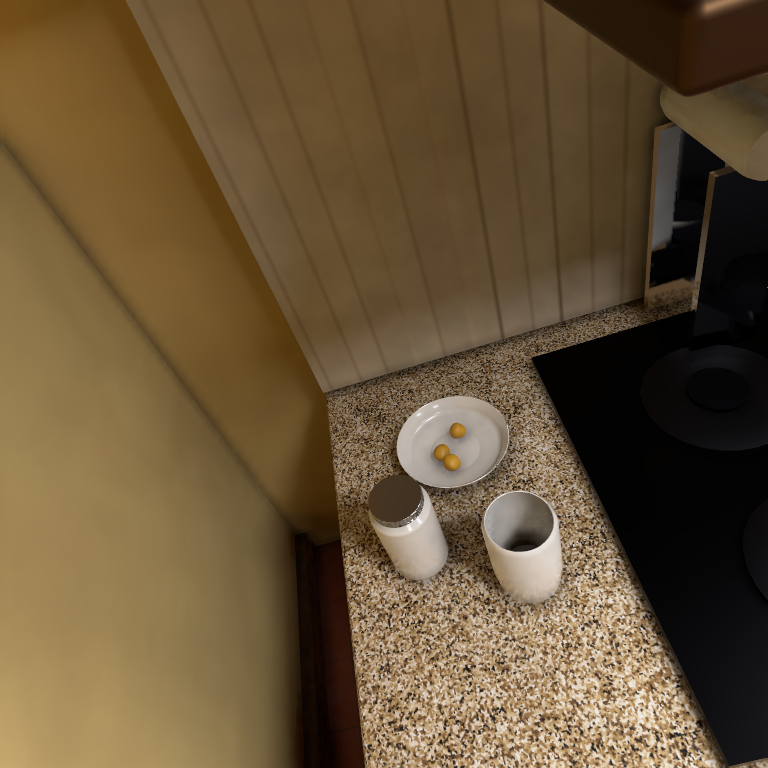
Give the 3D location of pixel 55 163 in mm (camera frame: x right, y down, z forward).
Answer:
(-691, -464, 1253)

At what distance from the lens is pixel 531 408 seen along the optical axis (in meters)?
1.43

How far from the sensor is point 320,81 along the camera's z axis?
1087mm

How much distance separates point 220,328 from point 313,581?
1112 mm

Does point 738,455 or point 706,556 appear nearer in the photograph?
point 706,556

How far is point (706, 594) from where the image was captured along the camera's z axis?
3.365ft

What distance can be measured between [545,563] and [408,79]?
2.967ft

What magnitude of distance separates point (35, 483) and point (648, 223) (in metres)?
1.39

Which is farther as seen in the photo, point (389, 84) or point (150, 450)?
point (150, 450)

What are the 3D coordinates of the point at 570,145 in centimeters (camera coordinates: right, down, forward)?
(38.9, -49.7, 124.2)

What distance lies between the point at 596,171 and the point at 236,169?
0.76 meters

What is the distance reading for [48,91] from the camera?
115.8 centimetres

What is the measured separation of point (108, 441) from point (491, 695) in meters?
0.91

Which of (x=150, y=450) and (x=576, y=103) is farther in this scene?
(x=150, y=450)

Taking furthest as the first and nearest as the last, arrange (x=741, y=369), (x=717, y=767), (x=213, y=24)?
(x=741, y=369), (x=213, y=24), (x=717, y=767)

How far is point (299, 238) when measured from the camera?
1300 mm

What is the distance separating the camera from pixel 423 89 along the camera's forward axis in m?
1.12

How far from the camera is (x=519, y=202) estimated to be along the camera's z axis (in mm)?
1317

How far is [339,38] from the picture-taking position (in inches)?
41.06

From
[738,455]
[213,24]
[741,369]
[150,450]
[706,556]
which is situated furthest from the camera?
[150,450]

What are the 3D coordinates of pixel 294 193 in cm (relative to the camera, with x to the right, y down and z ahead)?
(-18.4, -39.3, 122.7)

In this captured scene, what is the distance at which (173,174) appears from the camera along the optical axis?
1.30m

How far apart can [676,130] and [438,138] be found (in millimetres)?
486
